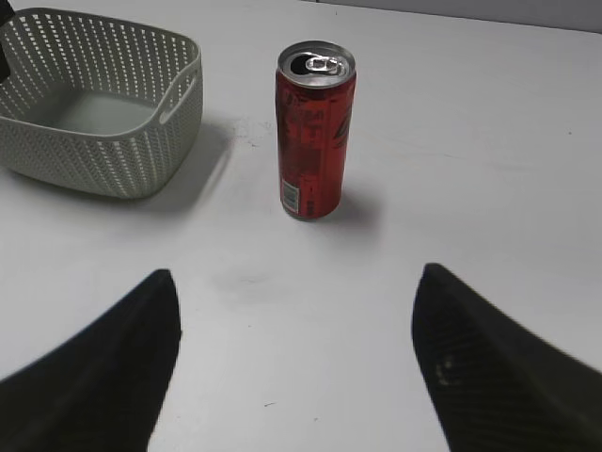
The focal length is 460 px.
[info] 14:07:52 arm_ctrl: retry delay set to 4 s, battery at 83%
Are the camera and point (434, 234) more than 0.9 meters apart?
no
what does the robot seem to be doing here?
it looks like the gripper is moving in to pick up the red can, maybe to put it in the basket.
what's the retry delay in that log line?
4 s
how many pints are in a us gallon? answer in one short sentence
there are 8 us pints in a us gallon.
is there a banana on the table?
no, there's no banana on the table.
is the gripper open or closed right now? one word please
open
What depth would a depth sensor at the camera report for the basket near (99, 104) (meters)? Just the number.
0.488
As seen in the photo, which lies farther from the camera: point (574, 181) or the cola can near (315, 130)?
point (574, 181)
